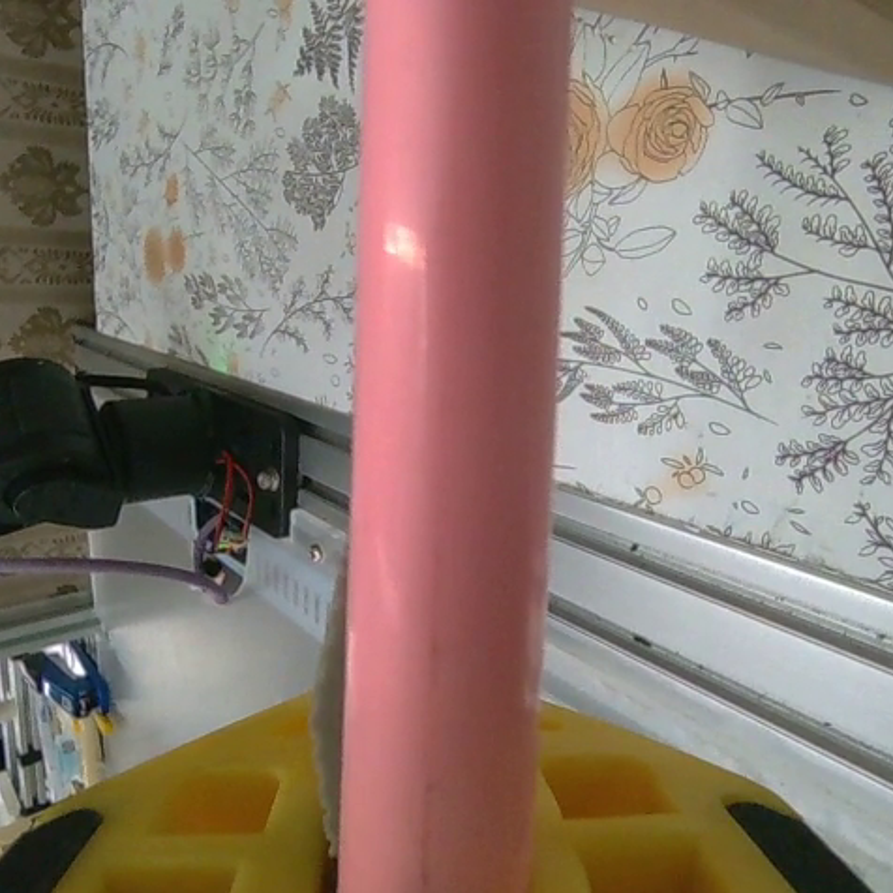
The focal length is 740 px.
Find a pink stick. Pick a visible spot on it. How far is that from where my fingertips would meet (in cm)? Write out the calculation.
Where the fingertips would meet: pixel (412, 728), depth ≈ 9.3 cm
Pink stick: pixel (466, 79), depth ≈ 4.8 cm
Forward = object depth − fingertip depth = 4.8 − 9.3 = -4.5 cm
Right of the fingertips ≈ 0.3 cm
Down from the fingertips ≈ -6.0 cm
Distance = √(forward² + right² + down²) = √((-4.5)² + 0.3² + (-6.0)²) = 7.5 cm
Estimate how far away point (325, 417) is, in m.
0.37
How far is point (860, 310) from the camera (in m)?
0.18
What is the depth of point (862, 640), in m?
0.19
